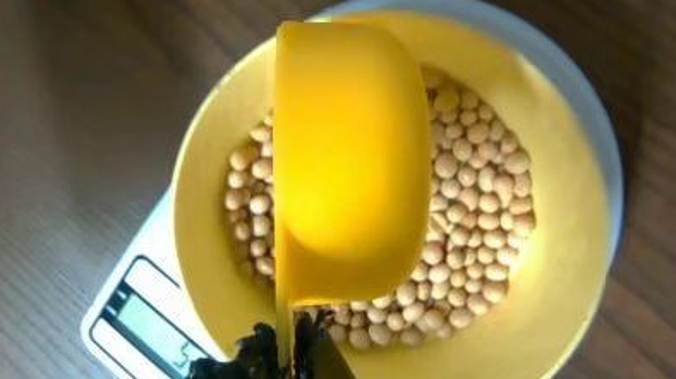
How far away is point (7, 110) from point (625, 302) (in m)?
0.286

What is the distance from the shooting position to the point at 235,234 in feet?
0.602

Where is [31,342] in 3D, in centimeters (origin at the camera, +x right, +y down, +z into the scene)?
(-15.6, 7.8, 26.9)

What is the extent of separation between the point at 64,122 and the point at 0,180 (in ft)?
0.157

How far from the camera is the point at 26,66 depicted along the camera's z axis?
25.1 centimetres

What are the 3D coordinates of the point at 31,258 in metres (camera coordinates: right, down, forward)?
(-0.153, 0.035, 0.263)

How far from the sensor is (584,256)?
0.157 m

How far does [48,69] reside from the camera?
0.250 m

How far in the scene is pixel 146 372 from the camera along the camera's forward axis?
0.802ft

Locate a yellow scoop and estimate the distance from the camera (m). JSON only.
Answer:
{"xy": [352, 155], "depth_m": 0.101}

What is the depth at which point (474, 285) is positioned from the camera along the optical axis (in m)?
0.190

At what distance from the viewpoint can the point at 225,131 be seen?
0.169 meters

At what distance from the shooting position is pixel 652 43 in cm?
21.8

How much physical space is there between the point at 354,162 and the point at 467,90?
91mm

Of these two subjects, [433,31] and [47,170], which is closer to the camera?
[433,31]

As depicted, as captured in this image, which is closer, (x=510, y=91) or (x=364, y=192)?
(x=364, y=192)

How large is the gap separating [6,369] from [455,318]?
23.3 centimetres

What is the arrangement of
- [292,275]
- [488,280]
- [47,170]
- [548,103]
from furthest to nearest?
1. [47,170]
2. [488,280]
3. [548,103]
4. [292,275]
